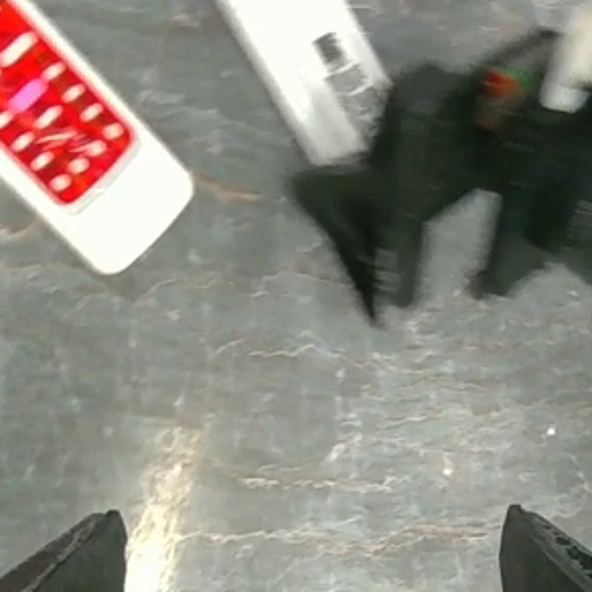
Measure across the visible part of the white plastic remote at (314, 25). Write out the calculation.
True size ~ 4.8 cm
Endpoints: (252, 61), (349, 6)
Size in the image = sqrt((349 - 252)**2 + (61 - 6)**2) = 112 px
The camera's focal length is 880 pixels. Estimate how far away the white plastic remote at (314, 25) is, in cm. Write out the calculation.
Distance = focal length * true size / size in the image = 880 * 4.8 / 112 = 37.7 cm
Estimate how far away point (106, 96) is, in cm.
33.1
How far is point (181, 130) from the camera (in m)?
0.360
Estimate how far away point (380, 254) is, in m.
0.296
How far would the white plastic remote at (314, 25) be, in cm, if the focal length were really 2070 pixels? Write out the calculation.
Distance = focal length * true size / size in the image = 2070 * 4.8 / 112 = 88.7 cm
